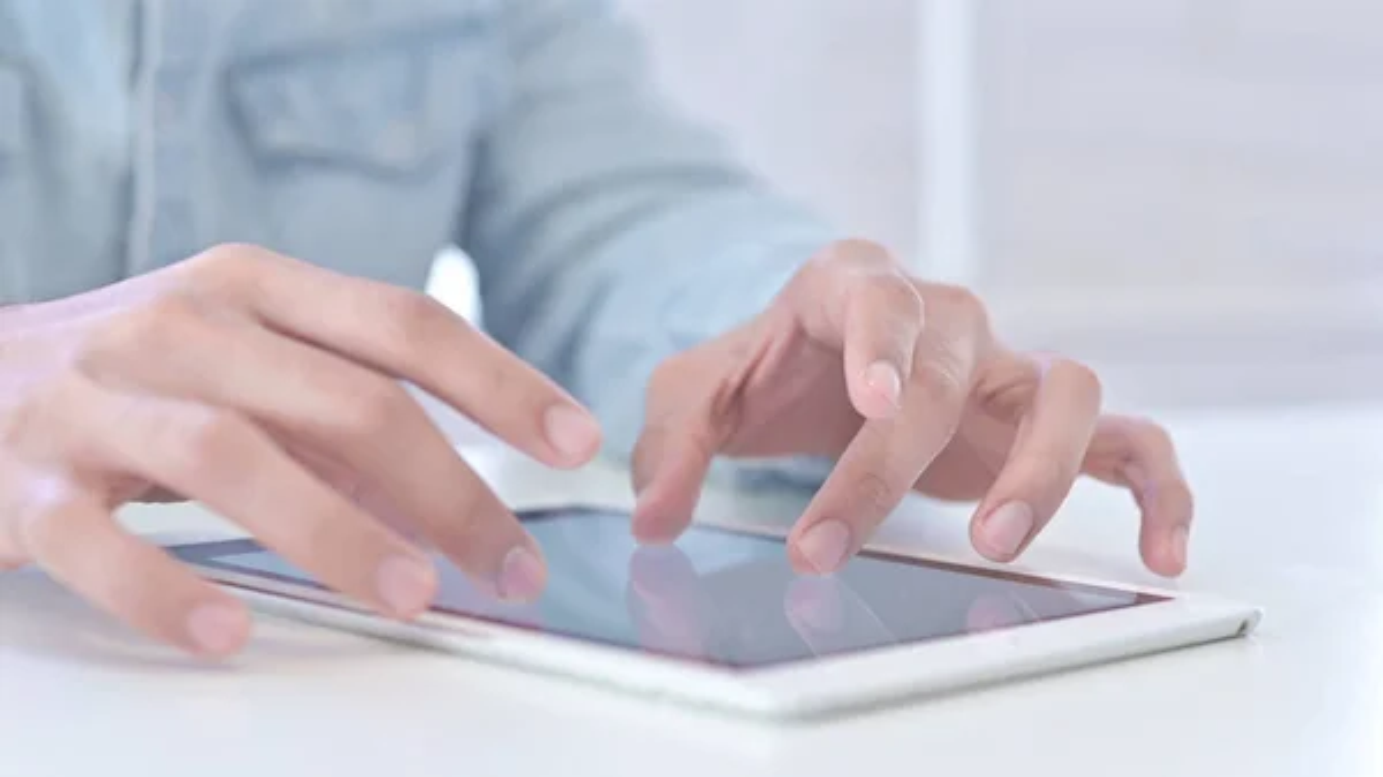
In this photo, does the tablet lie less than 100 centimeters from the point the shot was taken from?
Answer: Yes
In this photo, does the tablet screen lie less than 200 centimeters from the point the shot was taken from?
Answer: Yes
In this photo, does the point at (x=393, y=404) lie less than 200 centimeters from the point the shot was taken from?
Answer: Yes
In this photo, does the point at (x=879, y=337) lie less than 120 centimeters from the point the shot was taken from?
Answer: Yes
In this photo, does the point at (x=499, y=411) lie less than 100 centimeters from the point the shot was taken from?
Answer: Yes
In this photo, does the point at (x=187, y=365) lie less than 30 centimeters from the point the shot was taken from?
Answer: No
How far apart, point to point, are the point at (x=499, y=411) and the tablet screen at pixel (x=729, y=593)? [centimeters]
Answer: 7.6
